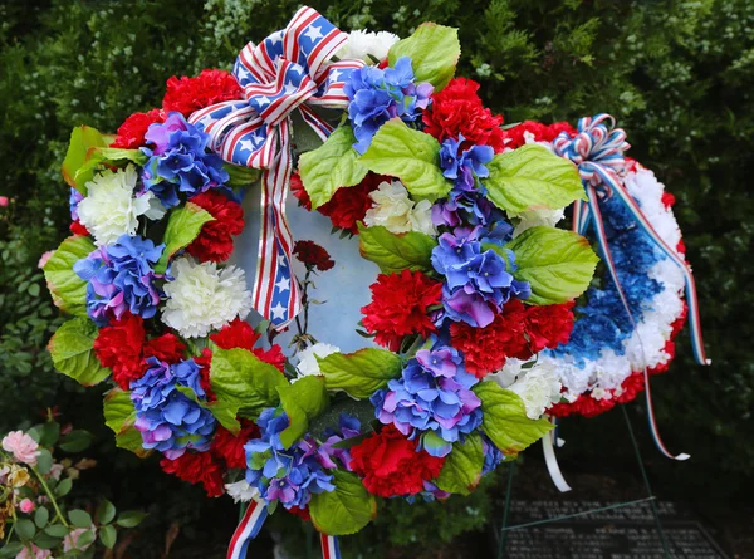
Tell me how long the patriotic ribbon bow at (608, 182) is, end to end. Reply in plain English.
around 0.439 meters
Edge to edge, how wide is the red carnation at (393, 464)? Reply in plain English.
Something like 0.085 meters.
Which would need a longer box to fit in, the ribbon tail at (627, 308) or the red flower cluster at (512, 336)? Reply in plain English.
The ribbon tail, by longest dimension.
How much distance separates the camera from the red flower cluster at (512, 336)? Reply in plain English.
It's about 0.918 meters away.
The white carnation at (204, 298): how wide? Reply in plain English.
Looks like 0.082 meters.
Can I get the width of the blue flower cluster at (431, 400)? Reply in plain English.
Maybe 0.091 meters.
how far is it the patriotic ribbon bow at (608, 182) to the white carnation at (204, 298)
Reply in plain English.
Estimated: 0.530 meters.
Say how far the red flower cluster at (512, 336) is from the red carnation at (393, 464). Reply in plain English.
approx 0.162 meters
